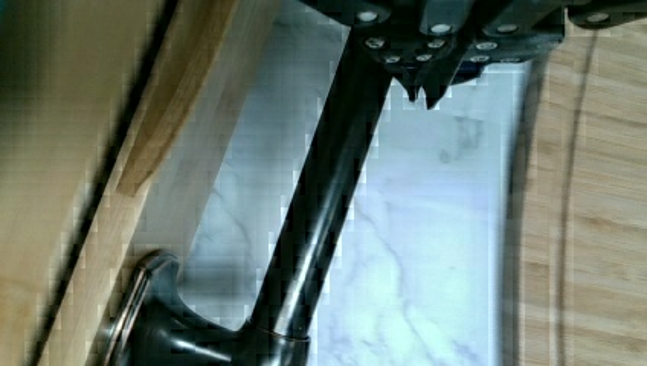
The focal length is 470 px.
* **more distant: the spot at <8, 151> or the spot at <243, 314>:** The spot at <243, 314>.
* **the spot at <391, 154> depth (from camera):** 26.8 centimetres.
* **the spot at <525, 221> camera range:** 25.5 centimetres.
